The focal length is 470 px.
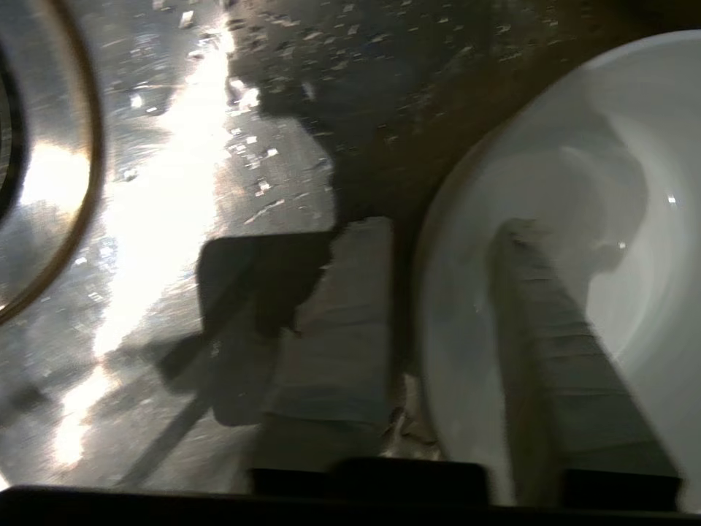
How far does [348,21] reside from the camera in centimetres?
10.9

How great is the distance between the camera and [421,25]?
0.372 feet

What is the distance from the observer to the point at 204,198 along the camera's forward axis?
0.113 m

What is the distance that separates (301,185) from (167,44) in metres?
0.041

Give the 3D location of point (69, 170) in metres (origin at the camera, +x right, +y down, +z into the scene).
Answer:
(-0.062, -0.020, 0.109)

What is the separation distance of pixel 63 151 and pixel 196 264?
0.036 metres

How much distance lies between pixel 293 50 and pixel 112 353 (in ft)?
0.271

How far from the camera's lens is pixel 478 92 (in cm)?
12.1

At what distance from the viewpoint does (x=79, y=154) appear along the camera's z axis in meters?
0.107

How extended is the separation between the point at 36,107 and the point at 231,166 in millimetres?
40

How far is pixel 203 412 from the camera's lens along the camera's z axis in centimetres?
12.3

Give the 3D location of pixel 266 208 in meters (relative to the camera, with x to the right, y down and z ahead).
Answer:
(-0.020, -0.013, 0.117)

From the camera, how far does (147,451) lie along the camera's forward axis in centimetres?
12.1

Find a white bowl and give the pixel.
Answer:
[694, 220]

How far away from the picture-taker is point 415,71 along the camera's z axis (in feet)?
0.383
